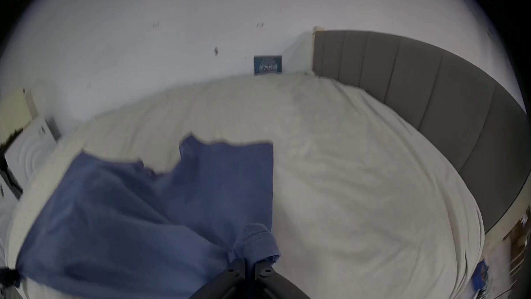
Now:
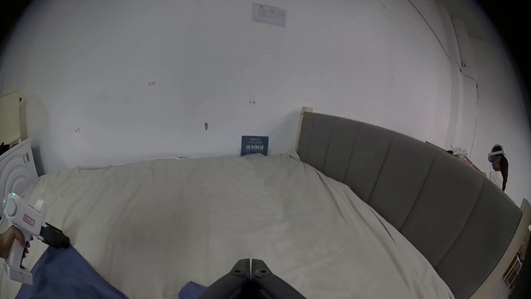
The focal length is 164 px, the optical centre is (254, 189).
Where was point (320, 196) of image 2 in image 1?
[333, 95]
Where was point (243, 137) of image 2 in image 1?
[255, 58]
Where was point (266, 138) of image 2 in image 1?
[279, 57]
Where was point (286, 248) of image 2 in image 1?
[295, 123]
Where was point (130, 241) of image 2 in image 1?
[146, 138]
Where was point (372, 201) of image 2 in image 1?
[387, 101]
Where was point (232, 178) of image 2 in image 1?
[244, 86]
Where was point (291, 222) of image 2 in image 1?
[301, 107]
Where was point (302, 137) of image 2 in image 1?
[316, 54]
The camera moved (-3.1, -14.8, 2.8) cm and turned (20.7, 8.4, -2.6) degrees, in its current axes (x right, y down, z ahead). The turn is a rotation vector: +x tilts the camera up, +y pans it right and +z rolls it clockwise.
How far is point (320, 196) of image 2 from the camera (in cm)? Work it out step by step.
In image 1: (333, 95)
Lens distortion: too large to triangulate
Depth ≈ 55.1 cm
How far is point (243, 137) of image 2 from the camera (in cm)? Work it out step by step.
In image 1: (255, 58)
Lens distortion: too large to triangulate
Depth ≈ 101.2 cm
